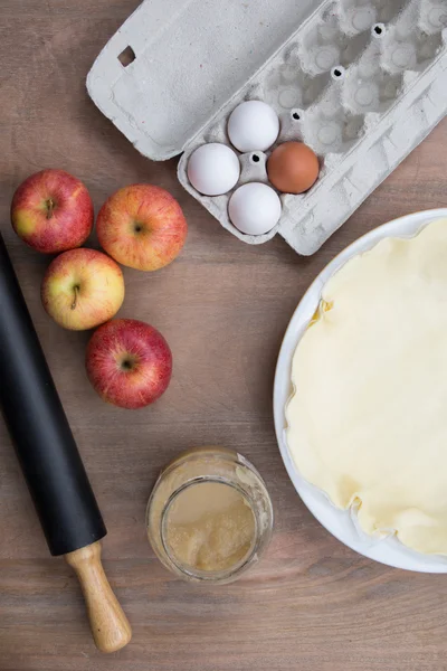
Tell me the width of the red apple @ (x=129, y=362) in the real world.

about 7.3 centimeters

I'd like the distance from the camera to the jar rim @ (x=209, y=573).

about 85.5 centimeters

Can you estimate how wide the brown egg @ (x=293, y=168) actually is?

about 4.3 centimeters

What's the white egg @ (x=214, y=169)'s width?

about 4.3 centimeters

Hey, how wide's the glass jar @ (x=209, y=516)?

about 10.2 centimeters

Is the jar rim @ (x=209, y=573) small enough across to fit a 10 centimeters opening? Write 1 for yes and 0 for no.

1

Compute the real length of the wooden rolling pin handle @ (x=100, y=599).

about 8.9 centimeters

